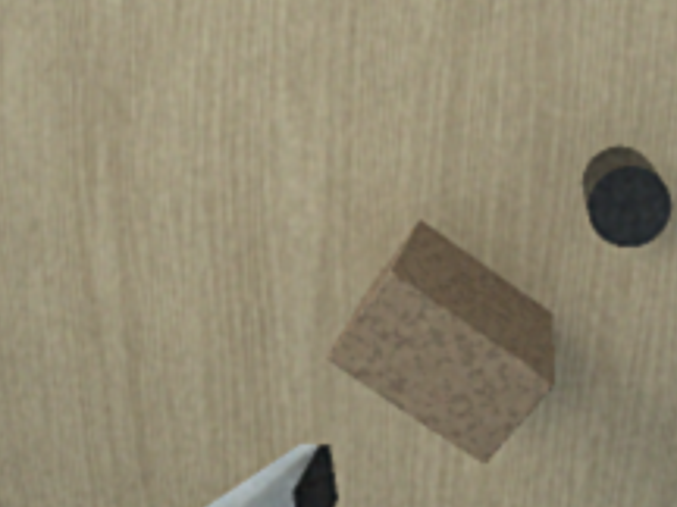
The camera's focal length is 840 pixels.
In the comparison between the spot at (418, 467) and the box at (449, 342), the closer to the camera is the box at (449, 342).
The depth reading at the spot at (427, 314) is twenty-seven centimetres.
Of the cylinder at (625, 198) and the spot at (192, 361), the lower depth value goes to the cylinder at (625, 198).
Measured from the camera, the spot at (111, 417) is forty centimetres away.
